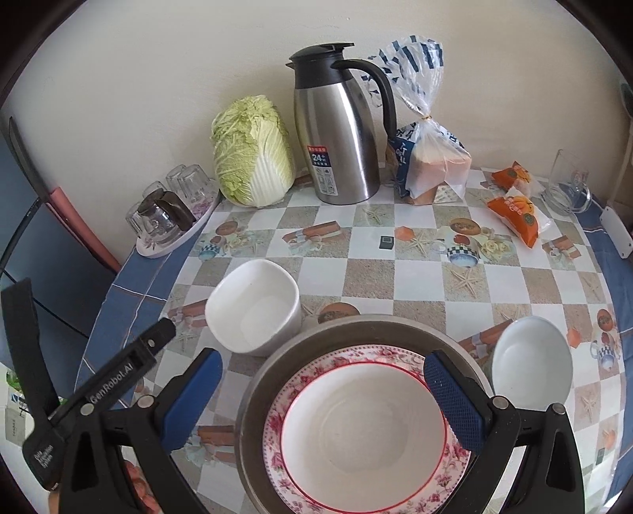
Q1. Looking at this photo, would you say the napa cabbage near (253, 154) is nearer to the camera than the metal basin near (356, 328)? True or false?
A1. False.

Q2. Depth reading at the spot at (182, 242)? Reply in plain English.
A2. Around 463 mm.

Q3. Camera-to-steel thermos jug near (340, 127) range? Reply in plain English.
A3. Its depth is about 306 mm.

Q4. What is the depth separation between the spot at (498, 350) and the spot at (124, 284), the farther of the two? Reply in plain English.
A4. Depth difference is 272 mm.

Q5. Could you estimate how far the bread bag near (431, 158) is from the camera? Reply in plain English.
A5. Around 288 mm.

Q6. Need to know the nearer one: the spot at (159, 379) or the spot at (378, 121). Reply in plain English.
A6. The spot at (159, 379), by the look of it.

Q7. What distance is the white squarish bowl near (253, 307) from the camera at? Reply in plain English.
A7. Estimated at 329 mm.

